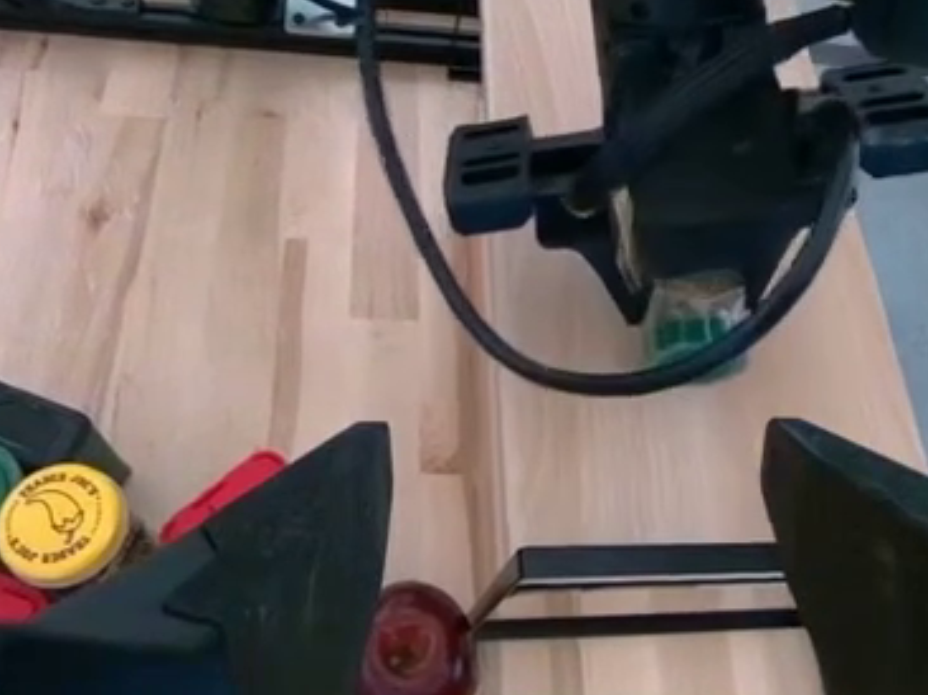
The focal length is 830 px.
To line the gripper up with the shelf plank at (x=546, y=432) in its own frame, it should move 0.7 cm right and 11.0 cm down.
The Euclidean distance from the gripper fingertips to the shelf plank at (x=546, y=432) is 24.4 cm.
